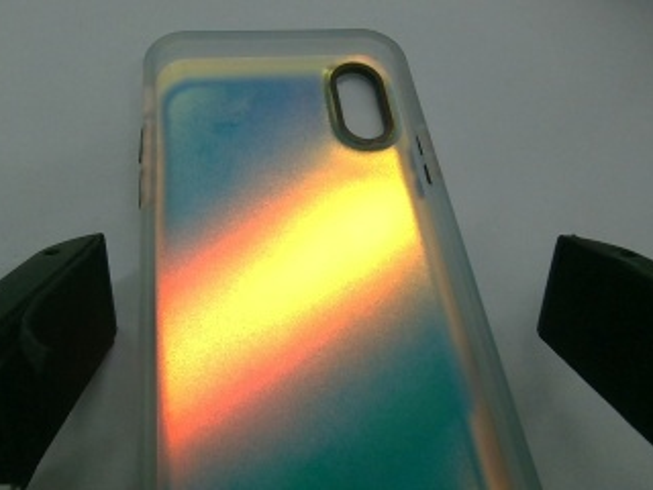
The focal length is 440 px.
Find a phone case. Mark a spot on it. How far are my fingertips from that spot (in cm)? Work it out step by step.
Where the fingertips would meet: at (319, 253), depth: about 11.2 cm
Phone case: at (296, 284), depth: about 10.6 cm
Ahead = object depth - fingertip depth = 10.6 - 11.2 = -0.6 cm
Right of the fingertips: about -0.6 cm
Down from the fingertips: about 0.7 cm
Total distance = sqrt(ahead^2 + right^2 + down^2) = sqrt((-0.6)^2 + (-0.6)^2 + 0.7^2) = 1.1 cm
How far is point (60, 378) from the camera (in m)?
0.068
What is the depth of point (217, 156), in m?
0.120
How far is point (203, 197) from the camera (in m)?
0.114
